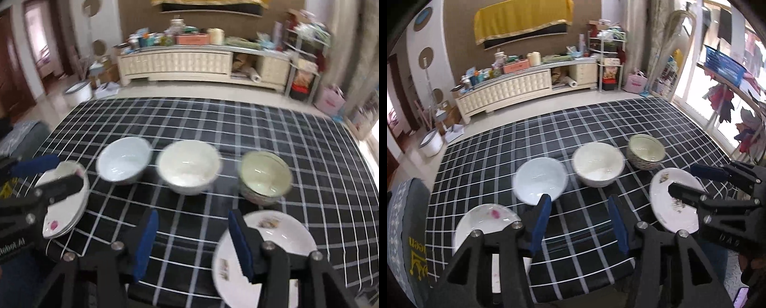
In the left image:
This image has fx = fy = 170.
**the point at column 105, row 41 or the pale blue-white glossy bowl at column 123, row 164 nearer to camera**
pale blue-white glossy bowl at column 123, row 164

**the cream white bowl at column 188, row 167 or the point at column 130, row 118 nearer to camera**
cream white bowl at column 188, row 167

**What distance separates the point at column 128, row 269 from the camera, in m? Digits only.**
0.062

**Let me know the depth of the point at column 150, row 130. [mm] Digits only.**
469

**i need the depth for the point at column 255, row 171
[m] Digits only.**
0.332

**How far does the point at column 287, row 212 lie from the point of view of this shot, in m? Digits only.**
0.285

